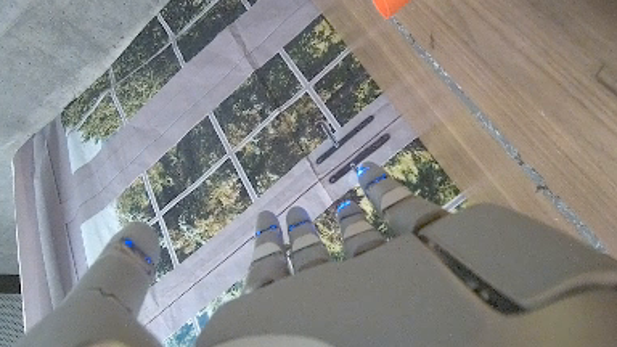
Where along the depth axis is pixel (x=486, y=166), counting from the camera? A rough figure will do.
The camera is 368 millimeters from pixel (x=486, y=166).
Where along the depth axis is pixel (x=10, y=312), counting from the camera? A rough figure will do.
The camera is 1335 millimeters from pixel (x=10, y=312).
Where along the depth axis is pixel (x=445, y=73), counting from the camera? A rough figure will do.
The camera is 319 millimeters from pixel (x=445, y=73).
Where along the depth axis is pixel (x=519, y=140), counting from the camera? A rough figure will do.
The camera is 268 millimeters from pixel (x=519, y=140).
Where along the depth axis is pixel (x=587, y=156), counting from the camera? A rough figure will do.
The camera is 204 millimeters from pixel (x=587, y=156).
